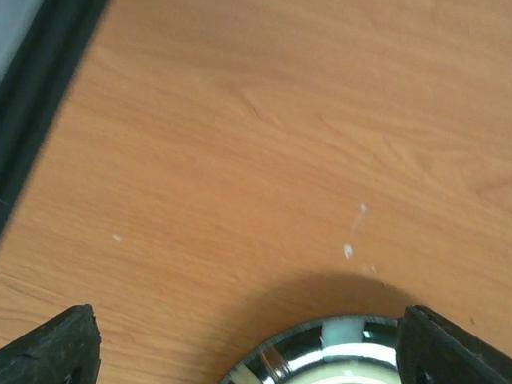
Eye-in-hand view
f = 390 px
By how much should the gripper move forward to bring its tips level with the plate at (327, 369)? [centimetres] 10.4 centimetres
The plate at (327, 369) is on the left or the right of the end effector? Right
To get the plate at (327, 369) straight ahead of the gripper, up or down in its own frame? Down
